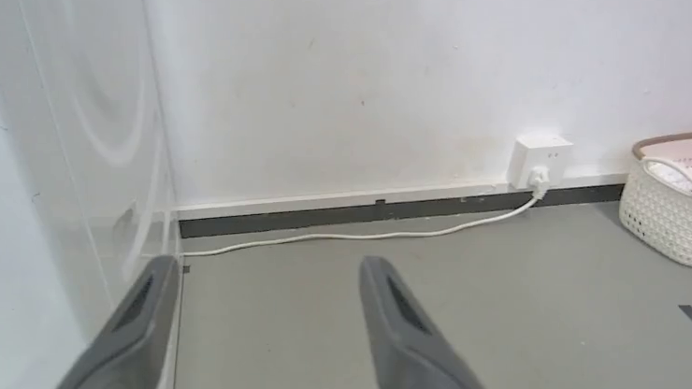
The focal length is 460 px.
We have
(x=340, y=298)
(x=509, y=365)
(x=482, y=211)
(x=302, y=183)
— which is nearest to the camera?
(x=509, y=365)

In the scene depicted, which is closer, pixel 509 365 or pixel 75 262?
pixel 75 262

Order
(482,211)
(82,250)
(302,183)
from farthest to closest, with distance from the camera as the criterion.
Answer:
(482,211)
(302,183)
(82,250)

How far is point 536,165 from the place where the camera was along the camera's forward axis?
0.945 metres

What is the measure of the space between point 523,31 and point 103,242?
0.753 metres

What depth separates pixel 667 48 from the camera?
914mm

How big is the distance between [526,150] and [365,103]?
0.324 m

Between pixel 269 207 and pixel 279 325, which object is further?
pixel 269 207

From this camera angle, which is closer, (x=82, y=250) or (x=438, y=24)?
(x=82, y=250)

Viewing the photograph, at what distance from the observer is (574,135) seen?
3.160 ft

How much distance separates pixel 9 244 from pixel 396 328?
0.784 ft

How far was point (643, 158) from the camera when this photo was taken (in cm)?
91.4

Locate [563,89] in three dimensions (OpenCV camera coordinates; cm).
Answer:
(37.5, -18.2, 90.7)

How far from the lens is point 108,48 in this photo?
40.1 centimetres

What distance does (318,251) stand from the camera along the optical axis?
33.88 inches

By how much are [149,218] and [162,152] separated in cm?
18.4

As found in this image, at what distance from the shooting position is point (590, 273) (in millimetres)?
862

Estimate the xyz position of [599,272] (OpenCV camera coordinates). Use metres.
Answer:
(0.432, 0.138, 0.864)

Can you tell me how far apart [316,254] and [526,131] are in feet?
1.482

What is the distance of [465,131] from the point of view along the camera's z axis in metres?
0.897

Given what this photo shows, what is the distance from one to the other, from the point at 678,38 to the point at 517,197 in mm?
363

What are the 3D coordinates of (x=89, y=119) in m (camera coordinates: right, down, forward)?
(-0.191, -0.058, 0.322)

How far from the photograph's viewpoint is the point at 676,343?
73.5cm
